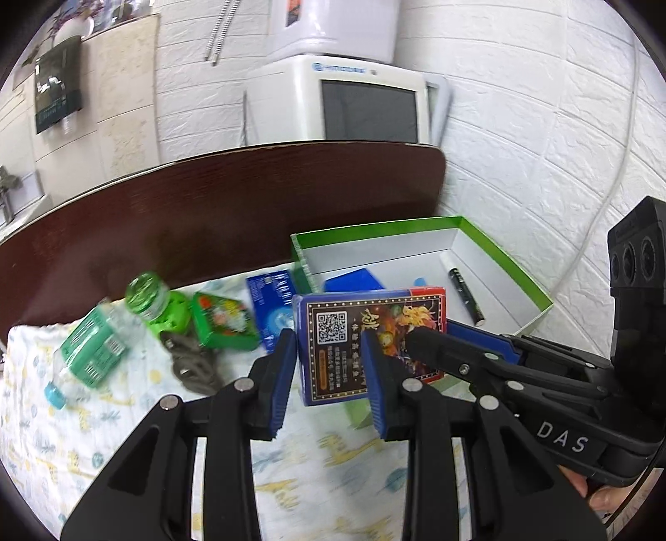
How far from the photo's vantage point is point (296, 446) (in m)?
0.176

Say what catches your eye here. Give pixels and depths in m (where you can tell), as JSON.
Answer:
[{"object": "playing-card box", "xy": [333, 329], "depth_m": 0.113}, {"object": "green jar", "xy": [154, 300], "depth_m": 0.187}, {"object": "blue packet", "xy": [273, 304], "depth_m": 0.269}, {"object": "green tin", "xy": [225, 321], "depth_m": 0.225}, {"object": "plastic bottle", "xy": [92, 346]}, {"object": "brown board", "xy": [250, 200], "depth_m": 0.250}]

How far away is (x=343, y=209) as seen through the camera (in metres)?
0.311

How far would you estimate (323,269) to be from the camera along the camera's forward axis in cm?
33.4

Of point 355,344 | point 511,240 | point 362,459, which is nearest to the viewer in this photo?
point 355,344

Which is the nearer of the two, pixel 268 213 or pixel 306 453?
pixel 306 453

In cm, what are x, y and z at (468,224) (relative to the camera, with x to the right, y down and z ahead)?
(21.2, -7.7, 35.6)

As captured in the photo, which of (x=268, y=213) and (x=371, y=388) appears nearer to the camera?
(x=371, y=388)

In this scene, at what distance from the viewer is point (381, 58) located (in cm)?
27.7

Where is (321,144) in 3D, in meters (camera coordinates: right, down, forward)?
(-0.014, -0.136, 0.244)

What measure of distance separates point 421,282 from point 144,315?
1.043ft

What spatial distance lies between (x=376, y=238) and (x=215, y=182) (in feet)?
0.690

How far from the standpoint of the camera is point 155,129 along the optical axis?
19.35 inches

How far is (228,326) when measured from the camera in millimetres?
222

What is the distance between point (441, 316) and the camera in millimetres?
131

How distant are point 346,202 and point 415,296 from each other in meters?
0.207

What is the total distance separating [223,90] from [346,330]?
73.9 centimetres

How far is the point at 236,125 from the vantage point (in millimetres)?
609
